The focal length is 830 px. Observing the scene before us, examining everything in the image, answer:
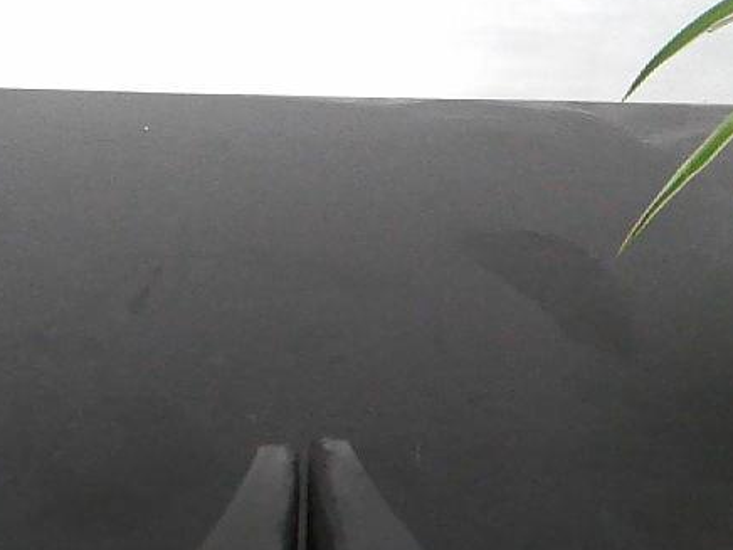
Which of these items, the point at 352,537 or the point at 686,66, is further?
the point at 686,66

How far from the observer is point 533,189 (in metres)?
0.647

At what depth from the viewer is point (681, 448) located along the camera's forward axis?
381 millimetres

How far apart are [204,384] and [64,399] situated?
65mm

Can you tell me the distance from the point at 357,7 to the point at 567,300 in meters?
0.478

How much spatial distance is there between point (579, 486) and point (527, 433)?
3.7cm

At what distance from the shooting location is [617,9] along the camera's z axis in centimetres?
88.8

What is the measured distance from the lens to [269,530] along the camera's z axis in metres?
0.090

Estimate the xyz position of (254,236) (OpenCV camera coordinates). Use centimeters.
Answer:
(-7.4, -2.6, 54.3)

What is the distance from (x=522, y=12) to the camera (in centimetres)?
87.8

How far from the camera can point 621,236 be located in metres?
0.583

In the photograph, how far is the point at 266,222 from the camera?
0.563 meters

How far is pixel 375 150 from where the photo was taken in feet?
2.304

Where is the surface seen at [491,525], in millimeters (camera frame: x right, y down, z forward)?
(48, 97, 326)

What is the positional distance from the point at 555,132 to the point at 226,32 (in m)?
0.346

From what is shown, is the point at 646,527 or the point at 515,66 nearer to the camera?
the point at 646,527

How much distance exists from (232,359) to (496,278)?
7.14 inches

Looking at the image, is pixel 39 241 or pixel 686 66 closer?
pixel 39 241

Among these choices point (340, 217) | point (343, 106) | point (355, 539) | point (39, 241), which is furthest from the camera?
point (343, 106)

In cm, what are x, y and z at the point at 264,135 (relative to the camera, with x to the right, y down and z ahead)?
(-8.8, -12.1, 71.7)

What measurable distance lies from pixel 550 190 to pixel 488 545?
14.92 inches

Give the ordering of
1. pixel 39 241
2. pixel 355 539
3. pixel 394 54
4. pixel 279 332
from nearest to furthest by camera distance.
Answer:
1. pixel 355 539
2. pixel 279 332
3. pixel 39 241
4. pixel 394 54

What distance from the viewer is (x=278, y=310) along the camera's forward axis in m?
0.461
